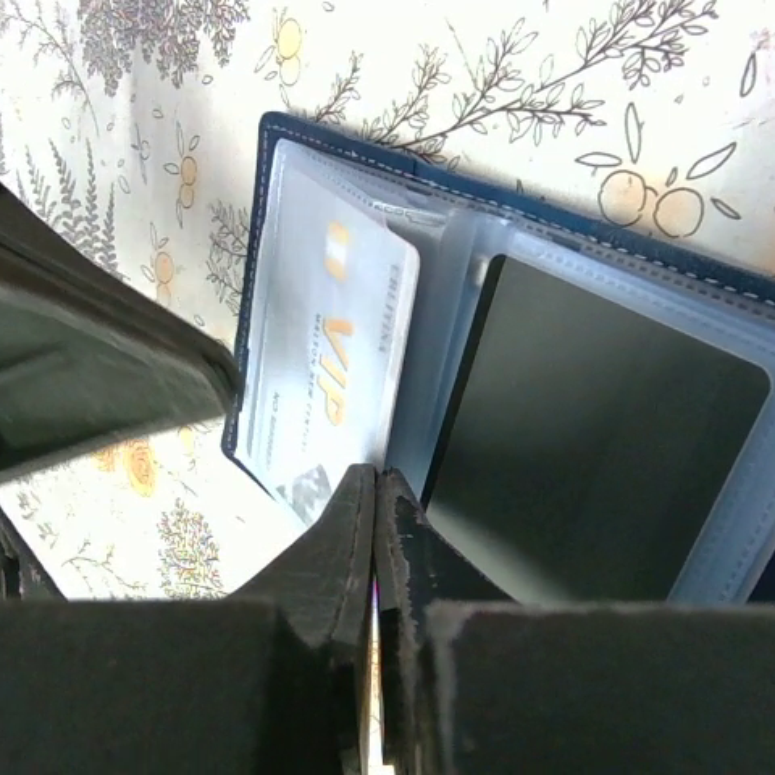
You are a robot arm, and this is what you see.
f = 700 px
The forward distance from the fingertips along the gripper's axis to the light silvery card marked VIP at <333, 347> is 23 millimetres.
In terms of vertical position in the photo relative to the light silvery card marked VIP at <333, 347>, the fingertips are further down.
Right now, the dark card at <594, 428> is 50 millimetres from the gripper tips.
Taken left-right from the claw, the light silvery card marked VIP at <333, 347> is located 9 millimetres left.
